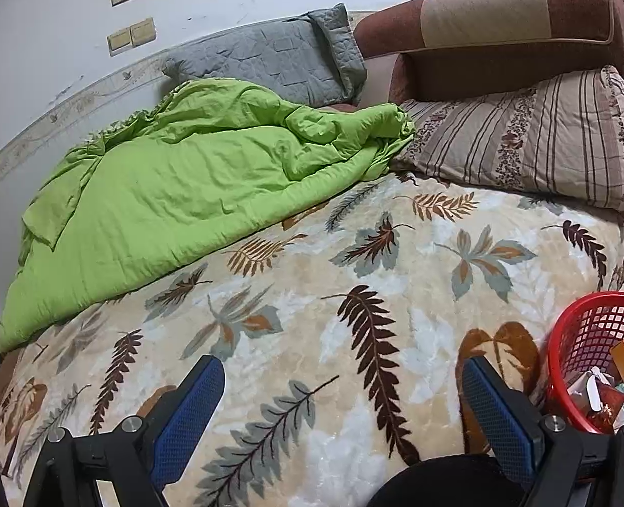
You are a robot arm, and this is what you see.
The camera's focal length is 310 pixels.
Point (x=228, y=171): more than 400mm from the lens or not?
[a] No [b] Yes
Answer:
[b]
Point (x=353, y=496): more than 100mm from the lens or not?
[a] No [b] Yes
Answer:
[b]
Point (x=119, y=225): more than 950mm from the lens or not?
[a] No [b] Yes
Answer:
[a]
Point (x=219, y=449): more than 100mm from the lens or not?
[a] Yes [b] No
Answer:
[a]
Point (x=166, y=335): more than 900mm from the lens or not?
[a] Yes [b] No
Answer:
[b]
